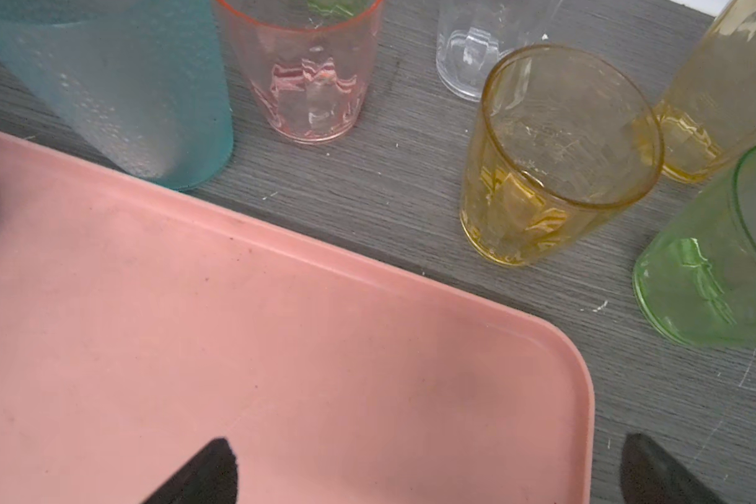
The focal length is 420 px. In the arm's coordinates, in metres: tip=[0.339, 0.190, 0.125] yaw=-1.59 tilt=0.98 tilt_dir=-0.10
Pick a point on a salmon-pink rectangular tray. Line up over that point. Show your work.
Salmon-pink rectangular tray: at (144, 325)
Going straight down, the gripper lands at: (397, 459)
Gap right in the picture ≈ -0.122 m
Gap up in the picture ≈ 0.054 m
Picture right, in the arm's axes = (cos(yaw), sin(yaw)) = (cos(-1.59), sin(-1.59)) = (-0.019, -1.000)
Picture up, in the arm's axes = (-sin(yaw), cos(yaw)) = (1.000, -0.019)
Move = gap right · picture right + gap up · picture up = -0.122 · (-0.019, -1.000) + 0.054 · (1.000, -0.019) = (0.056, 0.121) m
Target = tip + move = (0.339, 0.190) + (0.056, 0.121) = (0.395, 0.311) m
Length of the move = √(0.056² + 0.121²) = 0.133 m
Lined up before the move (within 0.02 m)? 0.133 ≥ 0.02, so no
